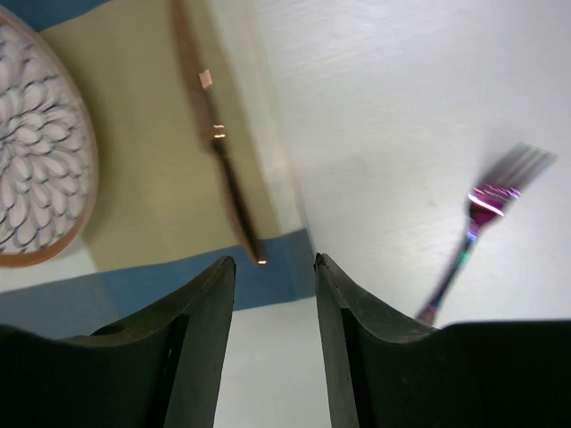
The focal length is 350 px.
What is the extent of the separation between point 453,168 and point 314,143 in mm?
103

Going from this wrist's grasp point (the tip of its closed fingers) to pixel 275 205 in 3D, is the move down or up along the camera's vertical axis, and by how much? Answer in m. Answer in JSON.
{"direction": "up", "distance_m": 0.028}

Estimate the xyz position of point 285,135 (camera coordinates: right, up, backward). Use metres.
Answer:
(-0.001, 0.060, -0.261)

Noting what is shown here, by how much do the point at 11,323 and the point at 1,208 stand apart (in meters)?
0.128

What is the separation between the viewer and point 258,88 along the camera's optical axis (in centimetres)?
25.3

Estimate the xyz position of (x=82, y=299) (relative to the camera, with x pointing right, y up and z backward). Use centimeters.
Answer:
(-19.4, -7.8, -33.1)

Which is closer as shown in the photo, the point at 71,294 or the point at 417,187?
the point at 417,187

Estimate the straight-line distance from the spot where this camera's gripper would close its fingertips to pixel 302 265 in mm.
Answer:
144

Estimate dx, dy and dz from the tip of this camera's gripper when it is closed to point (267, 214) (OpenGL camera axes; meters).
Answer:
(-0.011, 0.021, -0.132)

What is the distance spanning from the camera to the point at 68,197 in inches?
11.23

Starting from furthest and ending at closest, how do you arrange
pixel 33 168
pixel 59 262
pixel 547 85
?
1. pixel 59 262
2. pixel 33 168
3. pixel 547 85

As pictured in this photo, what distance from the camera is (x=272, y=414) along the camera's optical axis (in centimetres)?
34.9

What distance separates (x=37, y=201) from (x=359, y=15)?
294 millimetres

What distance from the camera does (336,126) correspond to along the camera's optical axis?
10.03 inches

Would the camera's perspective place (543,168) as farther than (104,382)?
Yes

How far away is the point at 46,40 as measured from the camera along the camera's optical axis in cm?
26.0

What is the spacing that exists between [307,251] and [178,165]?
0.123 meters

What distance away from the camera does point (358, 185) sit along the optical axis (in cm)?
26.6

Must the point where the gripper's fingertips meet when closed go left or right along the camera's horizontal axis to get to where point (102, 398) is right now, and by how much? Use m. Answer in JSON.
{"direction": "left", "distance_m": 0.021}

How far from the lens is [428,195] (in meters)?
0.262

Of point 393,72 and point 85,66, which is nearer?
point 393,72

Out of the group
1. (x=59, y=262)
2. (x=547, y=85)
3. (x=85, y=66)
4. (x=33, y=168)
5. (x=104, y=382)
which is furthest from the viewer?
(x=59, y=262)

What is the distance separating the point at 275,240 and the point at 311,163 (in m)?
0.069

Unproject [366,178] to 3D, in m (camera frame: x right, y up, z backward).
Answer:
(0.059, 0.028, -0.264)

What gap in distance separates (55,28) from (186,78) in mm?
104

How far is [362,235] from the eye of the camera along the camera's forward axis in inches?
10.96

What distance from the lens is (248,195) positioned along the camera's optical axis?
278 millimetres
